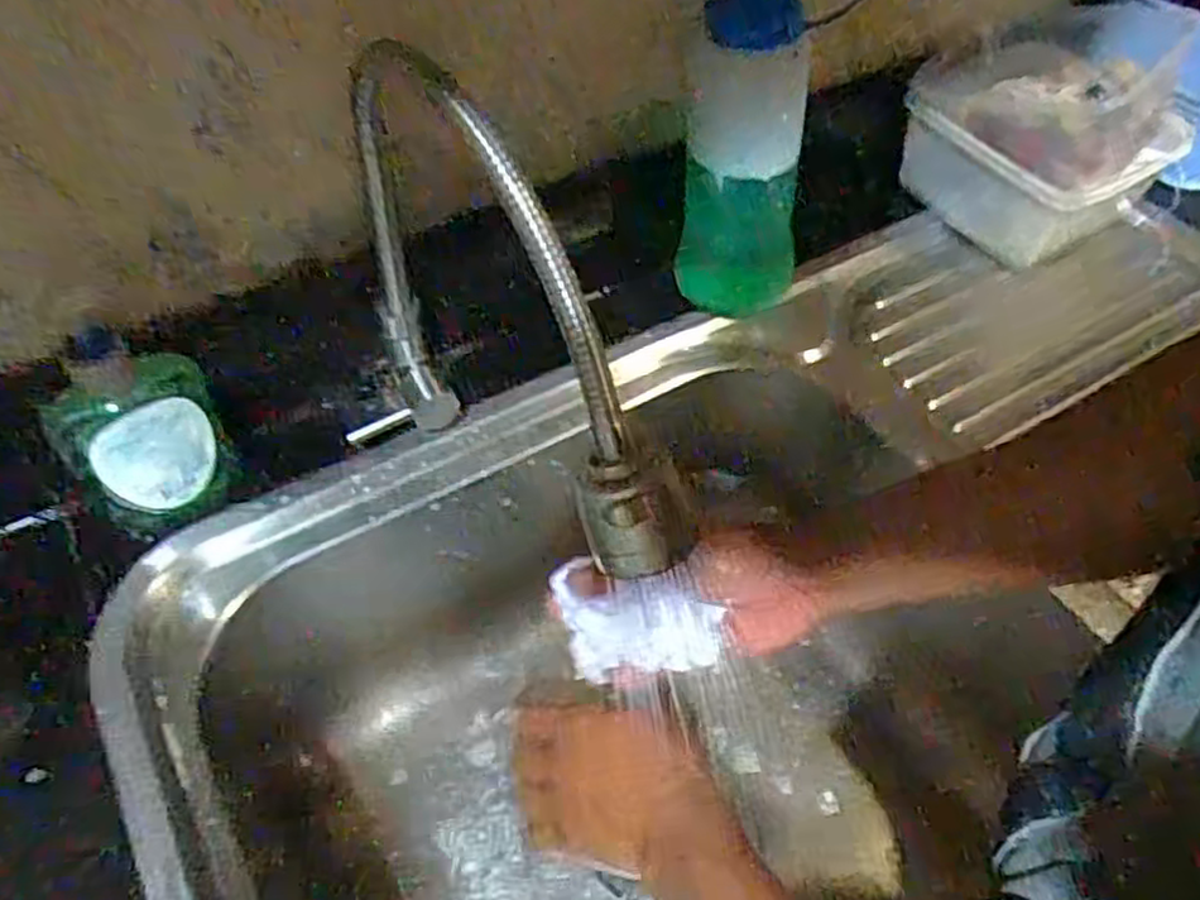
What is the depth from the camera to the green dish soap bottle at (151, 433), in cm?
49.9
